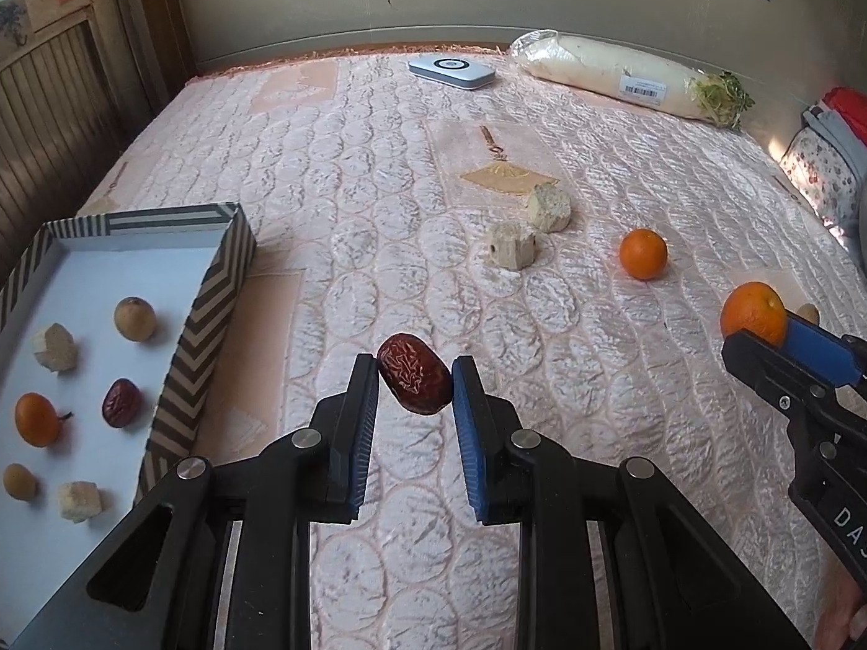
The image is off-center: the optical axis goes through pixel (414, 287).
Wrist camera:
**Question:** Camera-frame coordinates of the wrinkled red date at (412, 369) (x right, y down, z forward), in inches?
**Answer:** (0.0, 1.1, 4.5)

